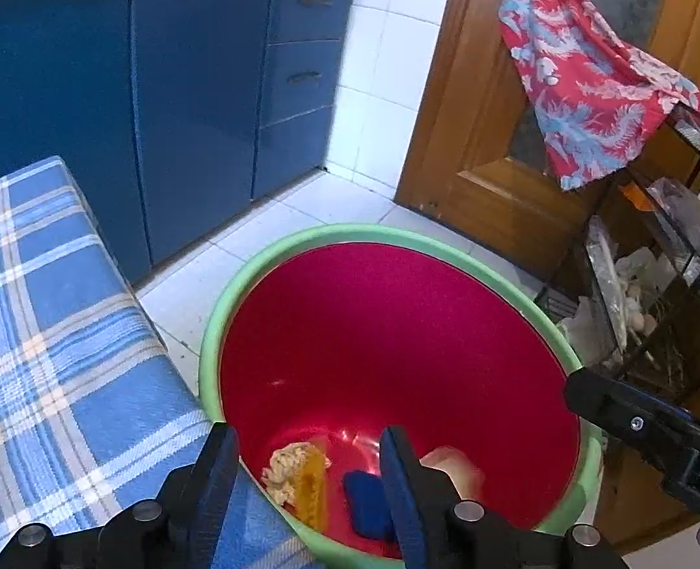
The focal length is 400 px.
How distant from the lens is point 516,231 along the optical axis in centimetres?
119.5

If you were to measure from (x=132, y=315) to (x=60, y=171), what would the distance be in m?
0.208

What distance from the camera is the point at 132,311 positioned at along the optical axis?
0.185m

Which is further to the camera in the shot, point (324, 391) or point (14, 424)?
point (324, 391)

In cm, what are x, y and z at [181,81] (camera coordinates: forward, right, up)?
(69.1, -32.7, 42.4)

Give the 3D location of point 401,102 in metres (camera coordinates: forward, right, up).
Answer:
(1.182, 0.170, 0.582)

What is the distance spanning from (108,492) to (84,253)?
15.2 centimetres

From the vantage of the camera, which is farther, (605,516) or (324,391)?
(605,516)

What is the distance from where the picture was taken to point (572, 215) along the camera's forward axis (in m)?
1.059

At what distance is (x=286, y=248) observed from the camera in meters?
0.261

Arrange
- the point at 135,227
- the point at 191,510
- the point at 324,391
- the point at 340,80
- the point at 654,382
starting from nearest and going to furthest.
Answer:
the point at 191,510 → the point at 324,391 → the point at 654,382 → the point at 135,227 → the point at 340,80

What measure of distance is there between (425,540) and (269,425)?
0.325 metres

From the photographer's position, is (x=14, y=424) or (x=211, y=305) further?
(x=211, y=305)

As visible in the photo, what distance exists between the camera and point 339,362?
36.5cm

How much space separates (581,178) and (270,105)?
0.787 m

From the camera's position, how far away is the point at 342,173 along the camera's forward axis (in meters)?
1.433

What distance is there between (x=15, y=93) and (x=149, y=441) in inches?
23.52

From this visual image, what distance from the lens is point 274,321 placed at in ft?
0.924

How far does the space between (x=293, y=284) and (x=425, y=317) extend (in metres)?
0.119

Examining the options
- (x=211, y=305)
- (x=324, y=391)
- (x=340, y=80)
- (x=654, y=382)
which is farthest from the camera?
(x=340, y=80)

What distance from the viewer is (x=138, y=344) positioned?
172 millimetres

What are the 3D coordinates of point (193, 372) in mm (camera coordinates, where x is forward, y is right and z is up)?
(775, -324, -179)

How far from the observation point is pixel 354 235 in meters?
0.293
